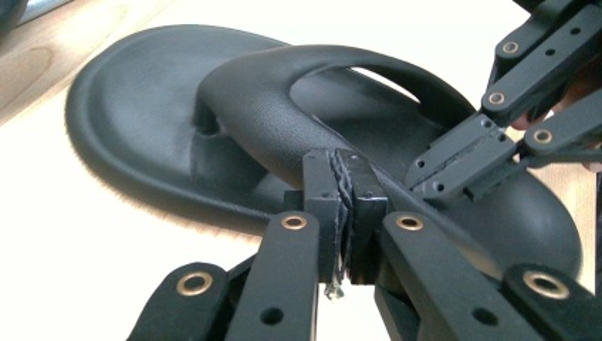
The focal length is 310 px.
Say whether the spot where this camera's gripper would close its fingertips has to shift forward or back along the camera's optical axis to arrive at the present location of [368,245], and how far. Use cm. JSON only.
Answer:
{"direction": "back", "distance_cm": 3.4}

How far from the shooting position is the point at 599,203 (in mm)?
247

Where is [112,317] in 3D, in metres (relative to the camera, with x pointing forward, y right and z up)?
(0.119, -0.073, -0.057)

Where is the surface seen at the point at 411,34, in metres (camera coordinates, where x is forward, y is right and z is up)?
(0.259, 0.093, 0.115)

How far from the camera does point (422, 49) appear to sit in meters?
0.256

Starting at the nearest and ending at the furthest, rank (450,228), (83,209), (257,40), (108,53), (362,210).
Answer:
(362,210) < (450,228) < (83,209) < (108,53) < (257,40)

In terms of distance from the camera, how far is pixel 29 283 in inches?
4.54

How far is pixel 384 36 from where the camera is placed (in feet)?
0.808

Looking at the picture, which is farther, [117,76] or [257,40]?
[257,40]

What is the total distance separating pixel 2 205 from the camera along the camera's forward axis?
0.402 feet

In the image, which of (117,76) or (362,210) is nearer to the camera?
(362,210)

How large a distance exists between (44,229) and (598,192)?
371mm

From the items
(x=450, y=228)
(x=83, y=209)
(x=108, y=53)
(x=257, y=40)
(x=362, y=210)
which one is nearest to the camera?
(x=362, y=210)

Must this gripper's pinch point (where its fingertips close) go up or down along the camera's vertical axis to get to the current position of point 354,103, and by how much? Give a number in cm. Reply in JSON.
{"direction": "up", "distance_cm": 4.0}

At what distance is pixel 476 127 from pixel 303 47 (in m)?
0.072

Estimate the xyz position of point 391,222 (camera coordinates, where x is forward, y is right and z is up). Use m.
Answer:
(0.068, 0.020, -0.011)

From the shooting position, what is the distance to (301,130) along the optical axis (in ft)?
0.327

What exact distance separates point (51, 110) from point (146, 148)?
56 millimetres

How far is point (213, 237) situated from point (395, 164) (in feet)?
0.322

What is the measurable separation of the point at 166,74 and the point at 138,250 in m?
0.086

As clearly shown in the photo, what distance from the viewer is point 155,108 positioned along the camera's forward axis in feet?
0.471

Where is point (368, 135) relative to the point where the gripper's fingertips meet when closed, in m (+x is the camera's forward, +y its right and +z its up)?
(0.054, 0.026, 0.021)

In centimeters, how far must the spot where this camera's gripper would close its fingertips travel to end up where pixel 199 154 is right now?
6.3

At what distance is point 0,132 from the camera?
0.437 feet

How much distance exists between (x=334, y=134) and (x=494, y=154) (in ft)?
0.190

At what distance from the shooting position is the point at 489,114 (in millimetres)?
116
